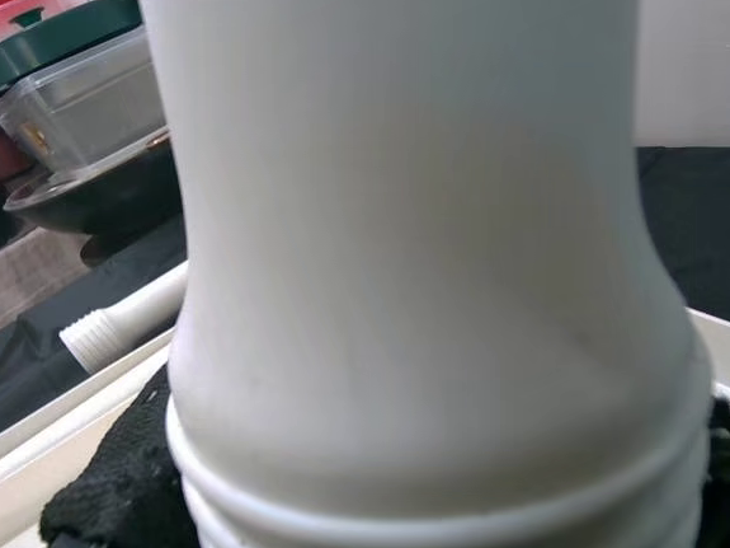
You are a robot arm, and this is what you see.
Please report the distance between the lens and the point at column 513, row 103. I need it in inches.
2.4 inches
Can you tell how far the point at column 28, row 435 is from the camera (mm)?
329 millimetres
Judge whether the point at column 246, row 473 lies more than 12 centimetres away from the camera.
no
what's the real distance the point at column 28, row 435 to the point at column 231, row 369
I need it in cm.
33.6 centimetres
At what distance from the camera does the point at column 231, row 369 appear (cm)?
6.9 centimetres
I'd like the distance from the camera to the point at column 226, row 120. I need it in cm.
6.4 centimetres
